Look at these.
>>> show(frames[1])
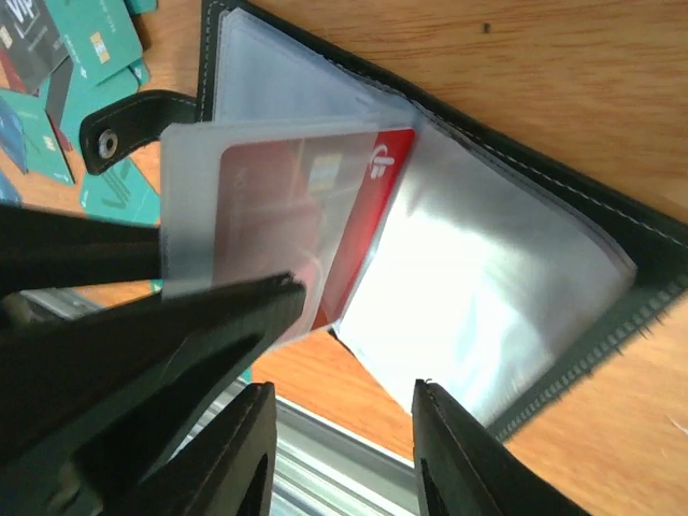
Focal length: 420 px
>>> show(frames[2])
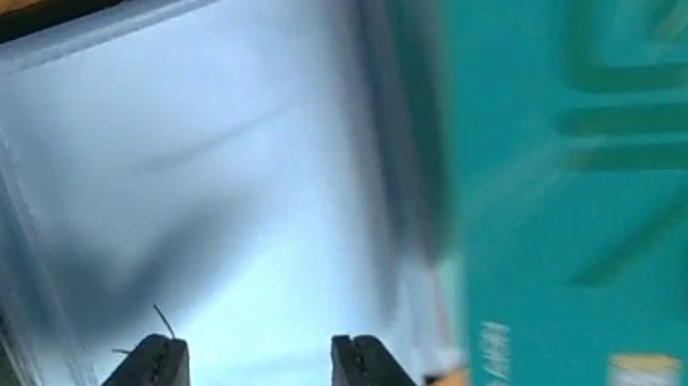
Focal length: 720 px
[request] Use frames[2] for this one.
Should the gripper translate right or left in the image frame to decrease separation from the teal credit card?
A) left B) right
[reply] B
